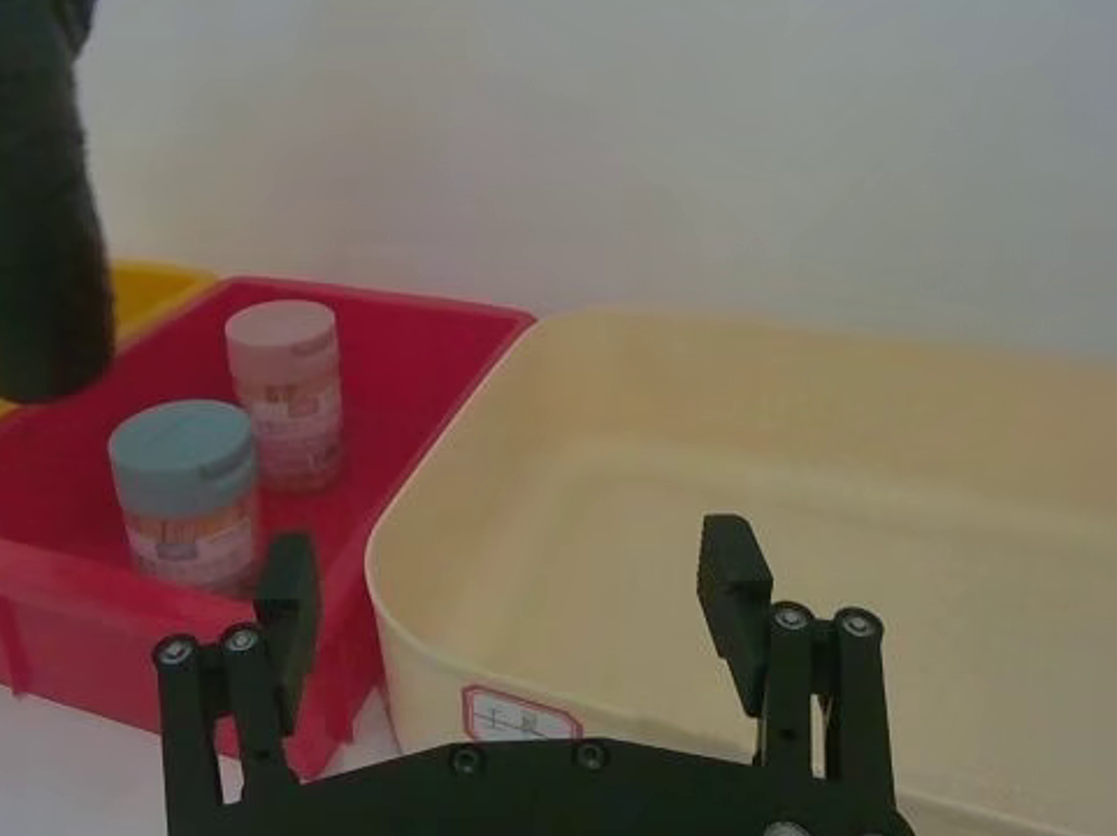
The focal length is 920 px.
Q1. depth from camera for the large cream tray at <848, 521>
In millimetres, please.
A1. In camera coordinates, the large cream tray at <848, 521> has a depth of 406 millimetres.

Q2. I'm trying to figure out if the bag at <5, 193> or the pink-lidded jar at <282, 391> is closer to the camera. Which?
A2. In this photo, of the bag at <5, 193> and the pink-lidded jar at <282, 391>, the one closer to the camera is the bag.

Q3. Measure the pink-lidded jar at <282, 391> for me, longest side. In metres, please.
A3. The object referred to as the pink-lidded jar at <282, 391> is roughly 0.086 metres long.

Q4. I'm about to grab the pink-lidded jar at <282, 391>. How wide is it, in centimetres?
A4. Edge to edge, the pink-lidded jar at <282, 391> spans 4.5 centimetres.

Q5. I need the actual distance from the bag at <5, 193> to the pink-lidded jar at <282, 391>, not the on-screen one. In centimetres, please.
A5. As the crow flies, the bag at <5, 193> to the pink-lidded jar at <282, 391> is 17.5 centimetres.

